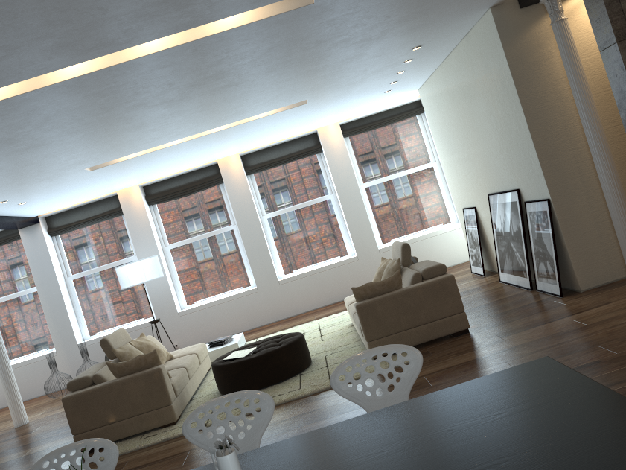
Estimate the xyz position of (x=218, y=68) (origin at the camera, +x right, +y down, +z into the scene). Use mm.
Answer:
(-822, -1449, 5687)

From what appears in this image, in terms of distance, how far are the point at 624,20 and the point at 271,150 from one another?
7.84m

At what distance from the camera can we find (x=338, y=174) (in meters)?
11.6

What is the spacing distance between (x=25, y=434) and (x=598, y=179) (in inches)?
291

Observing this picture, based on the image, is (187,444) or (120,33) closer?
(120,33)

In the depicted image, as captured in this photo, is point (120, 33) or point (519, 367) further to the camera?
point (120, 33)

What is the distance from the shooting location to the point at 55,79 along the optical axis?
187 inches

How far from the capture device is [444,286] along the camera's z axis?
6392 millimetres

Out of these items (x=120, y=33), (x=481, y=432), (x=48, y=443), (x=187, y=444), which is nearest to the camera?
(x=481, y=432)

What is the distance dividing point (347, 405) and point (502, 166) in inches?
151

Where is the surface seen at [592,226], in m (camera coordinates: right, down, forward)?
(2.80, -0.09, 6.64)

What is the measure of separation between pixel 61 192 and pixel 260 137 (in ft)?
10.2

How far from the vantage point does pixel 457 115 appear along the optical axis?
29.2ft

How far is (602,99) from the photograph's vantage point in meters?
6.63

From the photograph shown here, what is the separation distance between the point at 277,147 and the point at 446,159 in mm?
3174

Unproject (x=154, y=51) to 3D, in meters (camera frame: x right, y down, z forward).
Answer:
(-1.16, -1.34, 4.76)

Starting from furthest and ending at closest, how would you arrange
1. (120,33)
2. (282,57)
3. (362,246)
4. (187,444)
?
(362,246) > (282,57) > (187,444) > (120,33)

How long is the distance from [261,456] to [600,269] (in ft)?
17.3

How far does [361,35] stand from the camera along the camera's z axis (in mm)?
6102

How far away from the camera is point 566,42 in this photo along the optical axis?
20.6 ft

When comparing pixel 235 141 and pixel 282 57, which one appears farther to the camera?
pixel 235 141

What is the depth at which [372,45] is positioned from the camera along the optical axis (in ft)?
21.8

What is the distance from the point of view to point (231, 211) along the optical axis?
11916mm
